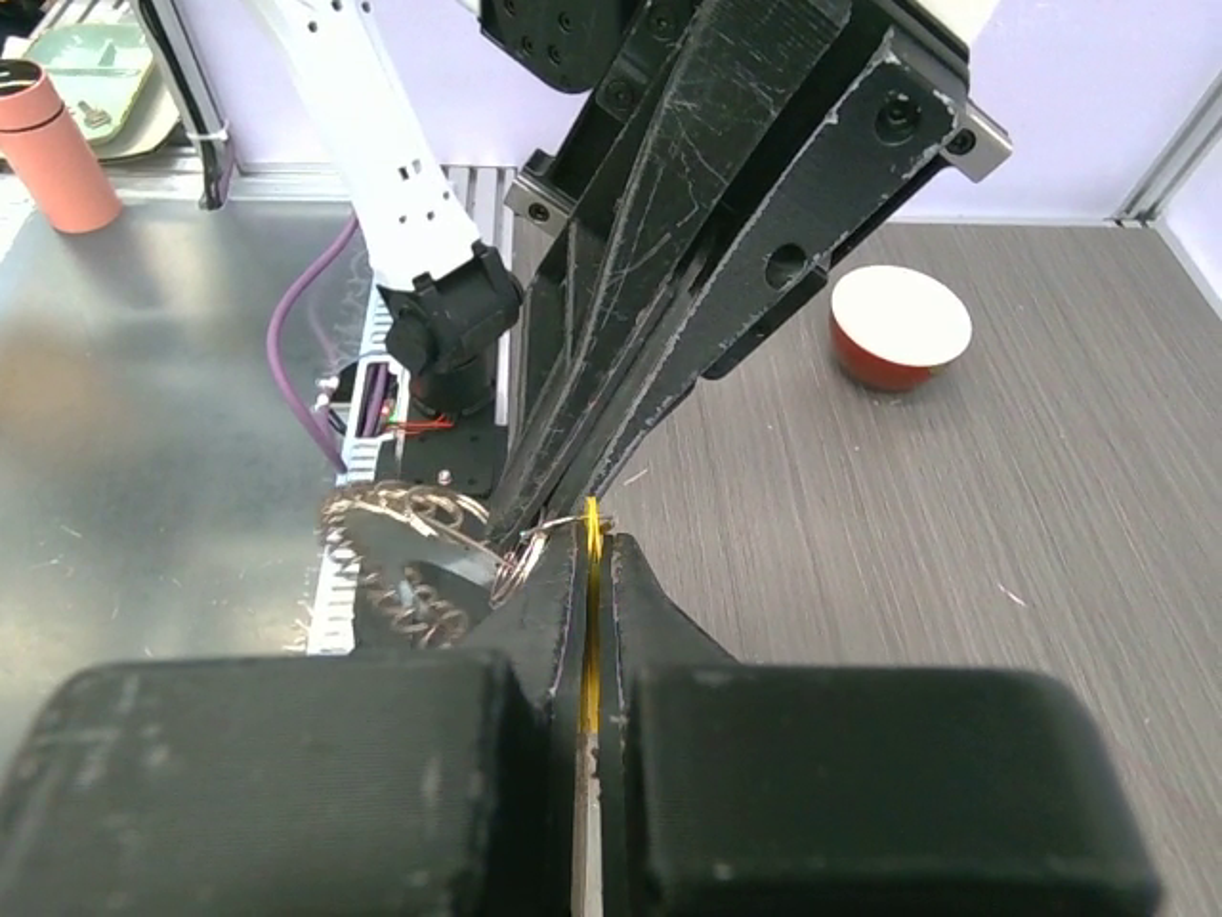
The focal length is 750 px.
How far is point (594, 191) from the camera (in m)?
0.17
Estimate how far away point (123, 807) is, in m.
0.03
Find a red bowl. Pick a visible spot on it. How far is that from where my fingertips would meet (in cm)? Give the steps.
Where the fingertips would meet: pixel (599, 548), depth: about 14.9 cm
Red bowl: pixel (902, 325), depth: about 63.9 cm
Ahead = object depth - fingertip depth = 63.9 - 14.9 = 49.0 cm
Right of the fingertips: about 25.0 cm
Down from the fingertips: about -13.1 cm
Distance = sqrt(ahead^2 + right^2 + down^2) = sqrt(49.0^2 + 25.0^2 + (-13.1)^2) = 56.5 cm
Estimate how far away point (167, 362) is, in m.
0.62
